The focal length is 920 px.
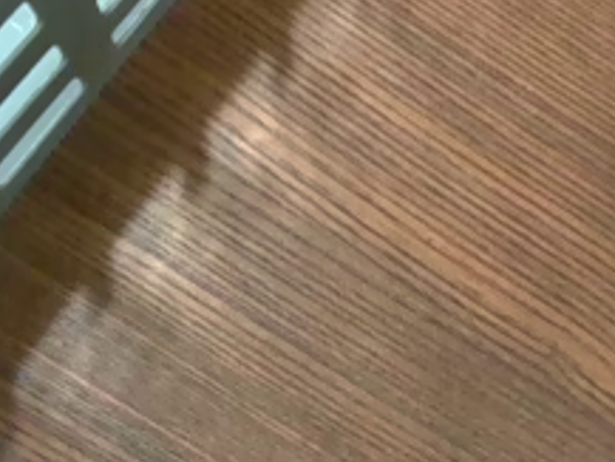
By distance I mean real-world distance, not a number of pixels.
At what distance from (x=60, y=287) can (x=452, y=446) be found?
0.332 feet

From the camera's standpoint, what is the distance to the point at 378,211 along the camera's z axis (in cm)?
23.2

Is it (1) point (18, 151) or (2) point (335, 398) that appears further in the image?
(2) point (335, 398)

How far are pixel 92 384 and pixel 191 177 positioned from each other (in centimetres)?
5.4

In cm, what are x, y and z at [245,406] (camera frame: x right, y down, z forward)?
(-1.4, 4.1, 22.6)

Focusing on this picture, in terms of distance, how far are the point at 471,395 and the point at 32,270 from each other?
0.361ft

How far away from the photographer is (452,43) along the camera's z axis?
0.24m

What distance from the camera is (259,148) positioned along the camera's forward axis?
9.25 inches

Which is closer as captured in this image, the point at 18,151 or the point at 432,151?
the point at 18,151

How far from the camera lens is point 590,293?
0.23m

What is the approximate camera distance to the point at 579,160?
9.13 inches

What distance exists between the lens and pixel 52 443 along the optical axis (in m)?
0.23

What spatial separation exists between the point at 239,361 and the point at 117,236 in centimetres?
4.3

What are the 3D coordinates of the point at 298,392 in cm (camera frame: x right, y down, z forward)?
(-0.1, 3.8, 22.6)

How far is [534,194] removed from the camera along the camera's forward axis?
0.23 meters

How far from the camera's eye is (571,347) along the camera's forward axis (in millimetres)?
226

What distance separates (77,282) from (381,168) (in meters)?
0.08

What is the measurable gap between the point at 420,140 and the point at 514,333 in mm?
54

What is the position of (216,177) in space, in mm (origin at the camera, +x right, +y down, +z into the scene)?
(-22, -14, 234)

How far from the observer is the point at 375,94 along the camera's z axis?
0.24 meters

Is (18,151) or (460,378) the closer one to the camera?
(18,151)
